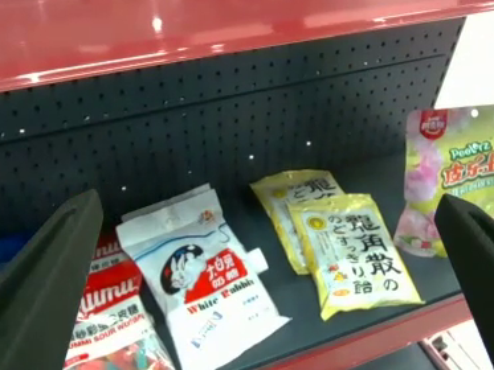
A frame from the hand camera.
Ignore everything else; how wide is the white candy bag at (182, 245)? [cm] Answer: Looks like 12.0 cm.
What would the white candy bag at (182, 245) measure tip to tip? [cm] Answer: It measures roughly 21.3 cm.
